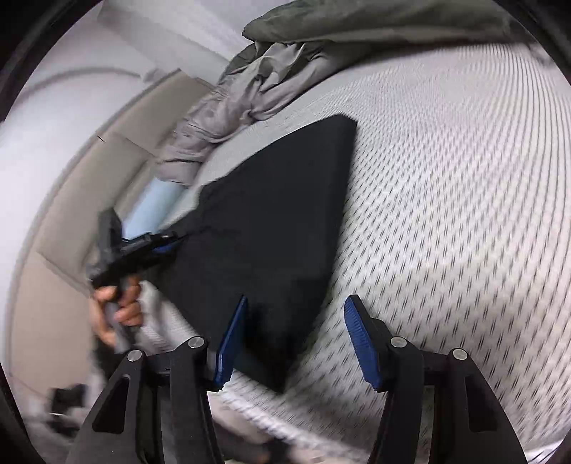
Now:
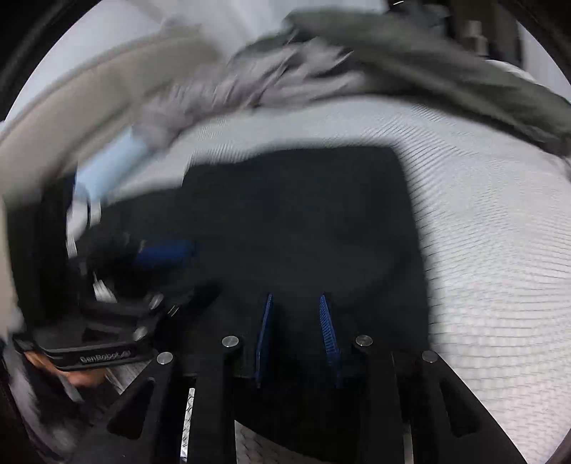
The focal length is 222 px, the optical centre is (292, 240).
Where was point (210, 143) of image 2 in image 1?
[224, 163]
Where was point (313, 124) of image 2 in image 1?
[295, 116]
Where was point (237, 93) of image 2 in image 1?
[233, 115]
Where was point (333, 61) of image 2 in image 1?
[294, 57]
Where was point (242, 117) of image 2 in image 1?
[243, 135]
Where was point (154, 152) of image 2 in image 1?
[186, 188]
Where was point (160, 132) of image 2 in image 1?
[182, 172]
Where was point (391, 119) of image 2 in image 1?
[352, 84]
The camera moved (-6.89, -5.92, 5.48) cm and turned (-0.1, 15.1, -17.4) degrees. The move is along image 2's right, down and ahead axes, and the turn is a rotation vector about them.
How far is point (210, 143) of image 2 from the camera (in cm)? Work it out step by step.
Same point in image 1: (224, 163)
Lens distortion: too large to triangulate
Depth by eye ≈ 49.8 cm
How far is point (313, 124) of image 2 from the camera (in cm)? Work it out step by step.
Same point in image 1: (295, 116)
Lens distortion: too large to triangulate
Depth by eye ≈ 39.7 cm
